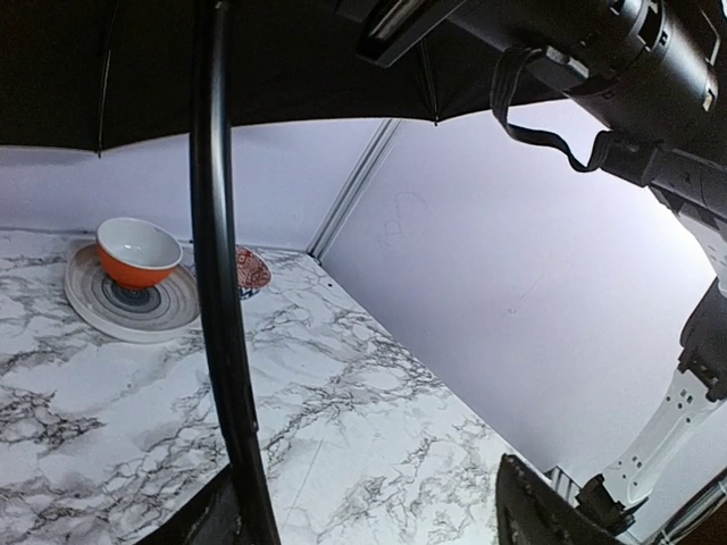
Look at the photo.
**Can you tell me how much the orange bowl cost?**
I can't tell what the bowl cost just from looking at it.

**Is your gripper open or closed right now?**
Open

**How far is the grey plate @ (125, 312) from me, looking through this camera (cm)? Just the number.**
38.3

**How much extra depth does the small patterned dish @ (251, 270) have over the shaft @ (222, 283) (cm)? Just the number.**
51.2

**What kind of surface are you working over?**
A white and grey marble-patterned tabletop

